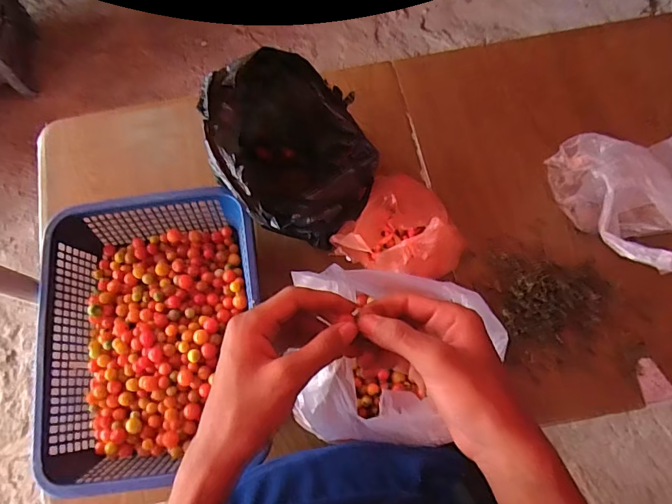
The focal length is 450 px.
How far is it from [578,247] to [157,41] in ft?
5.515

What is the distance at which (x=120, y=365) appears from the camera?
1.916ft

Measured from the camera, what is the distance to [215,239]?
668 mm

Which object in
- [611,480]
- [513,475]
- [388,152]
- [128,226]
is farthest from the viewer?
[611,480]

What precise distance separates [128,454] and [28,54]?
1.646 metres

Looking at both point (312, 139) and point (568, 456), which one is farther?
point (568, 456)

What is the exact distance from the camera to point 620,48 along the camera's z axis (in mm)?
813

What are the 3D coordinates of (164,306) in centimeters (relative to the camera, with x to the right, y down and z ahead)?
(-23.6, 7.4, 60.6)

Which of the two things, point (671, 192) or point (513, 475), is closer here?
point (513, 475)

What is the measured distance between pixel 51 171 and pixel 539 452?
0.769 m

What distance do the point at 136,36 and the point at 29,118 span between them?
507 mm

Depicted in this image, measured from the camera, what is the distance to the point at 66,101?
1666 millimetres

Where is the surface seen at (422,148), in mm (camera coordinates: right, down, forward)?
(137, -166, 741)

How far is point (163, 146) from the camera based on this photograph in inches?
30.43

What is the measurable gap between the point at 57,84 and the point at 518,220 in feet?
5.677

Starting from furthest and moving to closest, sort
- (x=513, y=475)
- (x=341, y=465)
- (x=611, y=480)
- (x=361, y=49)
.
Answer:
(x=361, y=49) > (x=611, y=480) > (x=341, y=465) > (x=513, y=475)

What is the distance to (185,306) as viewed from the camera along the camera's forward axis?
0.608 metres

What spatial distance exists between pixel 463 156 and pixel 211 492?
0.624 meters

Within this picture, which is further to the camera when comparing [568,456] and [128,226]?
[568,456]

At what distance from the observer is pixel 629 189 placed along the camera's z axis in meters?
0.541

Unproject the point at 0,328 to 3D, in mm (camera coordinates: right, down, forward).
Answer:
(-1061, 242, 1359)

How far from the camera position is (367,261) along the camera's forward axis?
2.022ft

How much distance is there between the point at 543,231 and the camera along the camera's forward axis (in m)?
0.700
